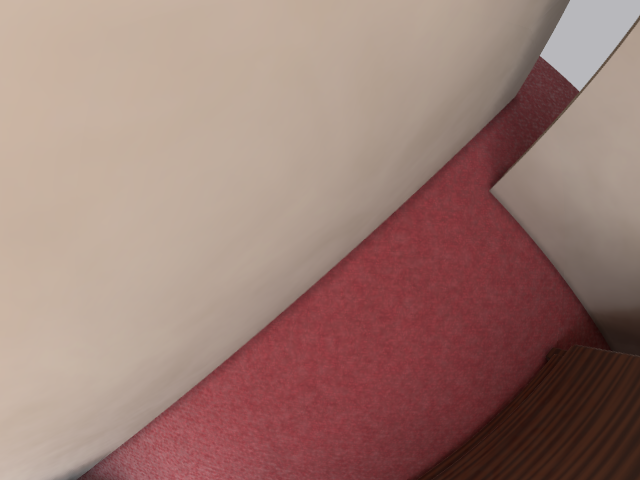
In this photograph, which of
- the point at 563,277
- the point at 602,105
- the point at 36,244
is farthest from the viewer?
the point at 563,277

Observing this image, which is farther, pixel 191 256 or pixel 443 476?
pixel 443 476

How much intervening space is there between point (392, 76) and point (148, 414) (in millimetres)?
1335

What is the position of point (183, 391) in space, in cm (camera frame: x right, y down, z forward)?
(-55.2, 61.2, 107.6)

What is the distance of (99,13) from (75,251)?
0.187 metres

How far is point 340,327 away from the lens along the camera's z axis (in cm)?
110.7

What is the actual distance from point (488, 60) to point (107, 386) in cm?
103.6

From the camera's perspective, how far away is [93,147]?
15.6cm

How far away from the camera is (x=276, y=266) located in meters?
0.642

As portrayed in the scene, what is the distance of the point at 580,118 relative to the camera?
501 millimetres

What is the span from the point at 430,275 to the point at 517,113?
2.820 ft

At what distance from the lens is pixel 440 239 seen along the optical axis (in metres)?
1.105

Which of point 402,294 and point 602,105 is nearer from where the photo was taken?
point 602,105

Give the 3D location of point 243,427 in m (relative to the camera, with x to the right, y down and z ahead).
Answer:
(-0.312, 0.764, 1.088)

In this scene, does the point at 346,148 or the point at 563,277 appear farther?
the point at 563,277

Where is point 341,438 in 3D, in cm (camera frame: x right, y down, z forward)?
(8.2, 75.8, 102.4)

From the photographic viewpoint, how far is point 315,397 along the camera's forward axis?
3.516ft

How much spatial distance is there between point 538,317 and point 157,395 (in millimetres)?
1393

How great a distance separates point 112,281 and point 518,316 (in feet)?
4.067

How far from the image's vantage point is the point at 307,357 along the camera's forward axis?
110.5 cm

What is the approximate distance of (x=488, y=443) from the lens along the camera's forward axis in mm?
762

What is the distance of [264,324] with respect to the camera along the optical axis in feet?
3.617

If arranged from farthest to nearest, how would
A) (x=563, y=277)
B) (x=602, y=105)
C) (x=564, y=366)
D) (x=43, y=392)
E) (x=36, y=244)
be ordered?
(x=563, y=277)
(x=564, y=366)
(x=602, y=105)
(x=43, y=392)
(x=36, y=244)
